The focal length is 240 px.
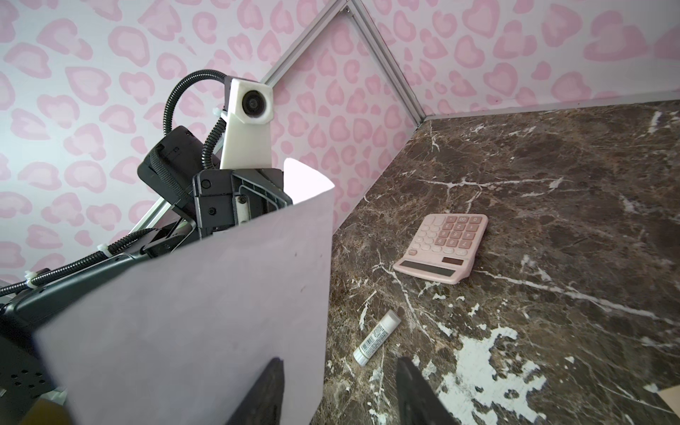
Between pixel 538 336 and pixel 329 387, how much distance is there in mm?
332

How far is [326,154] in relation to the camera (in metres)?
0.740

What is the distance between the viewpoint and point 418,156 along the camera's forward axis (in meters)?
0.655

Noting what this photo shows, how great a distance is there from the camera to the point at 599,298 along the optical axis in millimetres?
264

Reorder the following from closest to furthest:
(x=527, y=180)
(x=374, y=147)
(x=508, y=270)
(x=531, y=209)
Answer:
(x=508, y=270) → (x=531, y=209) → (x=527, y=180) → (x=374, y=147)

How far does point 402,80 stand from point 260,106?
25.64 inches

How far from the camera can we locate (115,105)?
53.1cm

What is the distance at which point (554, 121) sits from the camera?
1.419 ft

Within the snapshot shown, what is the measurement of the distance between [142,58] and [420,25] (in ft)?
2.088

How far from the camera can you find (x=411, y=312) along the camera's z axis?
40.6cm

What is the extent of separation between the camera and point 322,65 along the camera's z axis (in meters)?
0.668

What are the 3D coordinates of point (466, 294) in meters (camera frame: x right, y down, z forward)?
(0.195, 0.116, 0.362)

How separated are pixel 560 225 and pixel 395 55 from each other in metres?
0.588

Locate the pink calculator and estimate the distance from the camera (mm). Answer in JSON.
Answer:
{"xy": [445, 247], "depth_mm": 409}

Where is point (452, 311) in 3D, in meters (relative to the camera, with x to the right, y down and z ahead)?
(0.173, 0.140, 0.362)

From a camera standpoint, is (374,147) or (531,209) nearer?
(531,209)

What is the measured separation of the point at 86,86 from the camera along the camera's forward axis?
507 mm

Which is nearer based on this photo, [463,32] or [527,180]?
[527,180]
